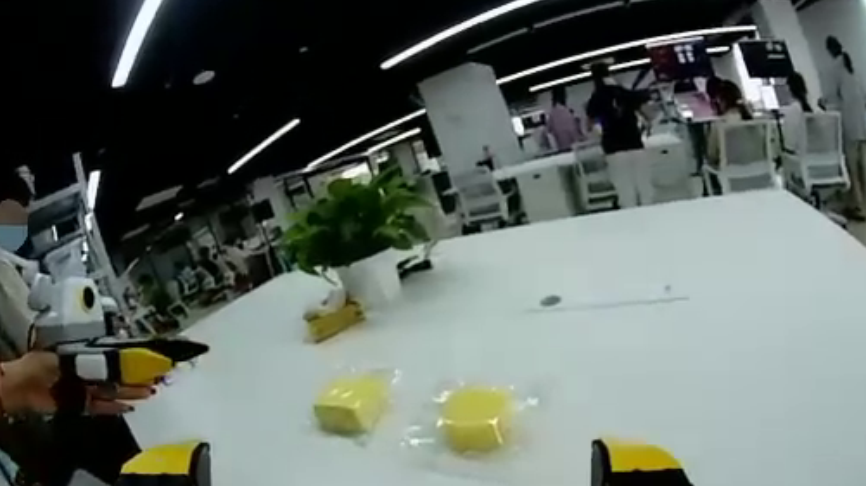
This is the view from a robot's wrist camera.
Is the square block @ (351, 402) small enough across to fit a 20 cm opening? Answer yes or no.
Yes

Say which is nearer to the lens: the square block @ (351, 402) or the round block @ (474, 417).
The round block

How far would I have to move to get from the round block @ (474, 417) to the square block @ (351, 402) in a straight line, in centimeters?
~17.4 cm

